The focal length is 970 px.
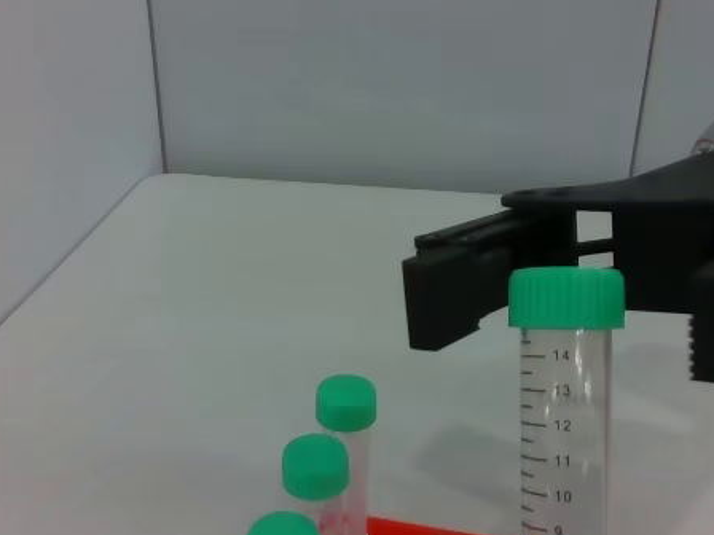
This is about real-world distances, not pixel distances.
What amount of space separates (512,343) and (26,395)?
0.28m

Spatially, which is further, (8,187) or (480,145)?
(480,145)

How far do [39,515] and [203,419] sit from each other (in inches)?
3.90

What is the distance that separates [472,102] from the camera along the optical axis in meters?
0.76

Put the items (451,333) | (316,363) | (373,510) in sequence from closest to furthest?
(451,333) < (373,510) < (316,363)

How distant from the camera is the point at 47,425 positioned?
49.7 cm

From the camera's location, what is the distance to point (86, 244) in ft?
2.24

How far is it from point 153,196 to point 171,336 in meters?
0.21

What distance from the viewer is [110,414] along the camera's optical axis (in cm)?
50.7

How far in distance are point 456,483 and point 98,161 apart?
1.238 feet

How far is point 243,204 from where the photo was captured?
75.3cm

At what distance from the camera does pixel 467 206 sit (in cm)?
76.0

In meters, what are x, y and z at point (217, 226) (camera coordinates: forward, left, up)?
(0.716, 0.103, 0.030)

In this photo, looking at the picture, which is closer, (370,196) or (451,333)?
(451,333)

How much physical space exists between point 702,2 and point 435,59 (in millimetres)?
190

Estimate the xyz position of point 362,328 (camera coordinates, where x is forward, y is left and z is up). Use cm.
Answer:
(59.2, -0.3, -3.8)

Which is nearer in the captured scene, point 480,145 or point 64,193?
point 64,193

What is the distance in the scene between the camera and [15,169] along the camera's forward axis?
1.930 ft

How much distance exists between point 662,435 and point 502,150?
0.33 meters

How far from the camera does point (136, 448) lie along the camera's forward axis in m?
0.48

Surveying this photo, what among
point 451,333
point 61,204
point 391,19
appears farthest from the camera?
point 391,19

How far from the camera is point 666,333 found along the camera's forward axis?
0.60m

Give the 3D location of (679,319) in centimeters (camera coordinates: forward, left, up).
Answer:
(61.5, -20.1, -3.3)
